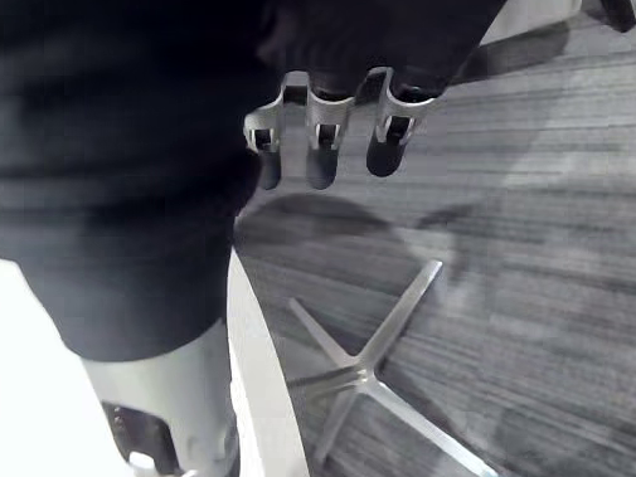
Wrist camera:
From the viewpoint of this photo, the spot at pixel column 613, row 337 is 55.2 centimeters away.
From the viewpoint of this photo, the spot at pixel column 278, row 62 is 6.2 centimeters away.
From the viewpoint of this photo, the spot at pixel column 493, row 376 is 62.7 centimeters away.
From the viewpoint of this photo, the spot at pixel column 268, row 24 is 5.5 centimeters away.
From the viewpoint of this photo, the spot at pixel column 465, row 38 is 8.1 centimeters away.
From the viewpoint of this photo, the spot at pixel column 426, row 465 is 66.0 centimeters away.
